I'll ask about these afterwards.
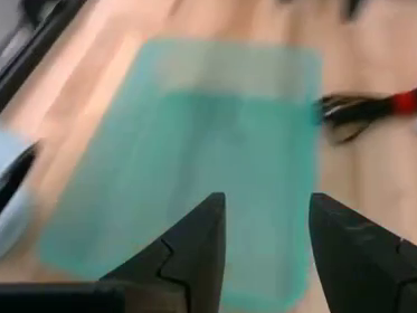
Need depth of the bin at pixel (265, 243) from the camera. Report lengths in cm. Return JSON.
{"answer_cm": 31.2}

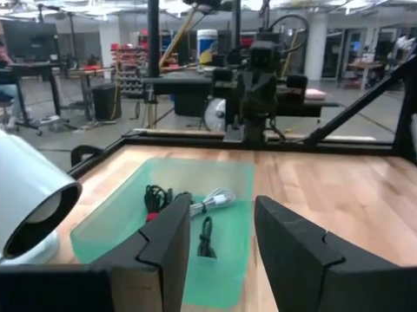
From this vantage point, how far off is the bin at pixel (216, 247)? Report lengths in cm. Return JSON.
{"answer_cm": 31.4}

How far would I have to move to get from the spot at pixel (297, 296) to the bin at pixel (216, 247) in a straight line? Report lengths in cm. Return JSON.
{"answer_cm": 25.2}

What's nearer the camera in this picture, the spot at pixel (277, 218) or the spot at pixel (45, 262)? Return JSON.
{"answer": "spot at pixel (277, 218)"}

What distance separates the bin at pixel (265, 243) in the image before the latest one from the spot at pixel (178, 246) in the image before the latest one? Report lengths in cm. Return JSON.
{"answer_cm": 25.3}

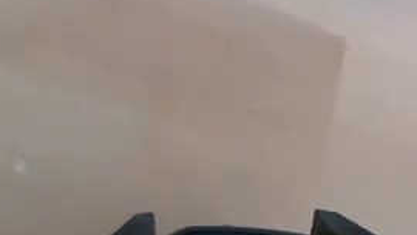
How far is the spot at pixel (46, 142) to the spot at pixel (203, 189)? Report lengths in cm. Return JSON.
{"answer_cm": 4.4}

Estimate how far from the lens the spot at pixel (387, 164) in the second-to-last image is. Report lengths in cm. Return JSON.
{"answer_cm": 49.5}

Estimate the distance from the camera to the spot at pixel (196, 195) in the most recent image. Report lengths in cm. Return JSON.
{"answer_cm": 13.8}

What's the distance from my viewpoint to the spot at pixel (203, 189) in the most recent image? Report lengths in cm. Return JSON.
{"answer_cm": 13.9}

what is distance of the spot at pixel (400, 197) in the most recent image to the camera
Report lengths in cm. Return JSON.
{"answer_cm": 15.6}

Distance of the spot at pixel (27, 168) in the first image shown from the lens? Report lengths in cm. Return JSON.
{"answer_cm": 31.4}

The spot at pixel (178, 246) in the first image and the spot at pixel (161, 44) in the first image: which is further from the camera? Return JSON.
{"answer": "spot at pixel (161, 44) in the first image"}

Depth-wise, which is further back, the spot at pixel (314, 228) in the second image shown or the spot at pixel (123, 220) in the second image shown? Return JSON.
{"answer": "spot at pixel (123, 220) in the second image shown"}

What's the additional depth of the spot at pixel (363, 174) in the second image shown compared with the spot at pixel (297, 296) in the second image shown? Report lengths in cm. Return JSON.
{"answer_cm": 38.9}

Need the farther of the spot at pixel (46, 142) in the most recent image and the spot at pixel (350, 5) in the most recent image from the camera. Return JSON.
{"answer": "spot at pixel (350, 5) in the most recent image"}

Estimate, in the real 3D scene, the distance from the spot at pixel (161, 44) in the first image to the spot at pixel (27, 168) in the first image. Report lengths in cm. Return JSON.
{"answer_cm": 25.9}

